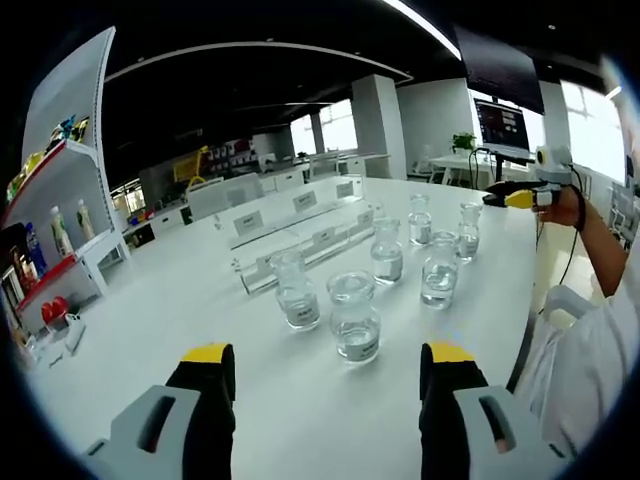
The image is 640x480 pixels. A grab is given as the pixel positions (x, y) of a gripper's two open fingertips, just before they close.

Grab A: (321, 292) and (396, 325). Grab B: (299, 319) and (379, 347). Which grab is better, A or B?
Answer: A

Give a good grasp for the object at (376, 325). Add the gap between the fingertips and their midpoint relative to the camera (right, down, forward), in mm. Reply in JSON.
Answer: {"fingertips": [[318, 314], [387, 306]], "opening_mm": 59, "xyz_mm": [22, 57, 172]}

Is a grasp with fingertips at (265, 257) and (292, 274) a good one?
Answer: No

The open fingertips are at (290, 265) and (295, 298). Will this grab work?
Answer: Yes

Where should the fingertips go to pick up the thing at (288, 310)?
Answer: [[259, 293], [325, 268]]

